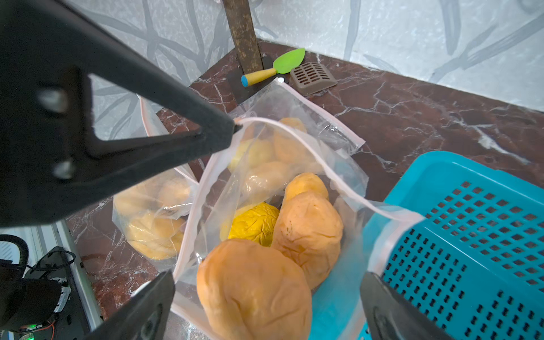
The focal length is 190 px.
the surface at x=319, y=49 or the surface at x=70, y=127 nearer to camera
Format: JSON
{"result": "surface at x=70, y=127"}
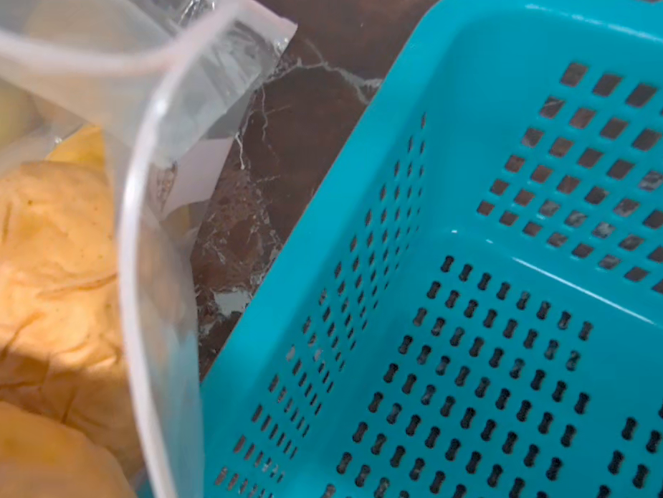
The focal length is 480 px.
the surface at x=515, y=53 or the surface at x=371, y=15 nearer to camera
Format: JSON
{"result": "surface at x=515, y=53"}
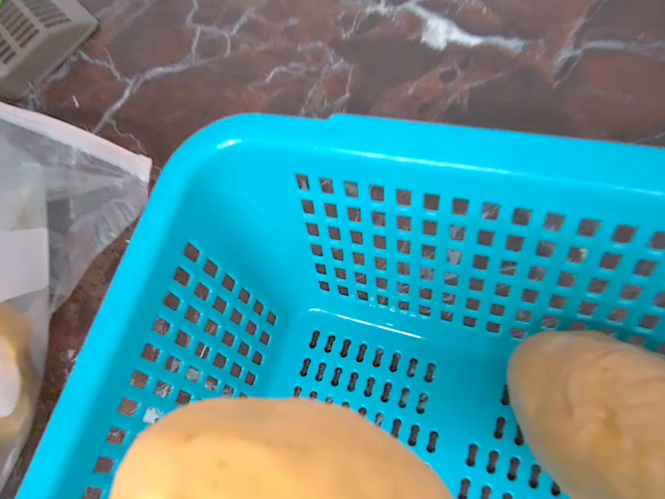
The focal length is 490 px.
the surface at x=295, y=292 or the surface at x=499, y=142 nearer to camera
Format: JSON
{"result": "surface at x=499, y=142"}
